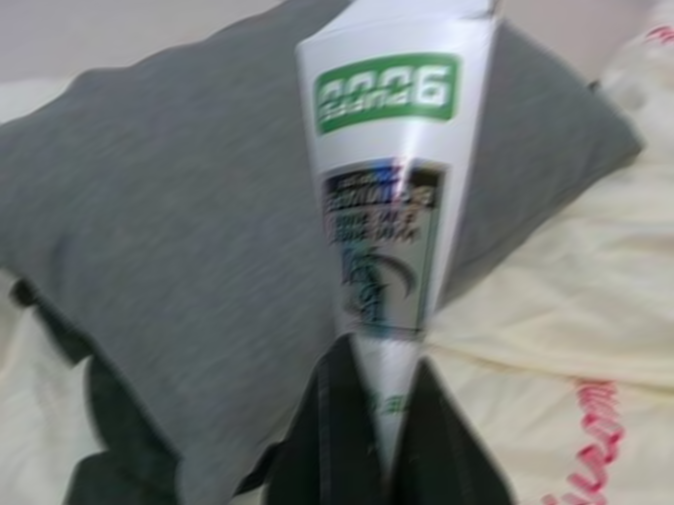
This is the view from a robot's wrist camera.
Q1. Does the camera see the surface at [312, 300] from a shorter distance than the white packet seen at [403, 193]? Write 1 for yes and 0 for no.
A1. 0

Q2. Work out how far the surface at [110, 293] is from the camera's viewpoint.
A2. 0.260 m

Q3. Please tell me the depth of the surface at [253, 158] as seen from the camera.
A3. 0.295 m

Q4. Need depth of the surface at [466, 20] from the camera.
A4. 0.079 m

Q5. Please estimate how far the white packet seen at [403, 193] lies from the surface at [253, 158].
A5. 0.226 m

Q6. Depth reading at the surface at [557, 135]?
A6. 0.367 m

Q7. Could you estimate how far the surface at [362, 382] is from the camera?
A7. 0.080 m

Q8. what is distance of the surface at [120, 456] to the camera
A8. 0.299 m

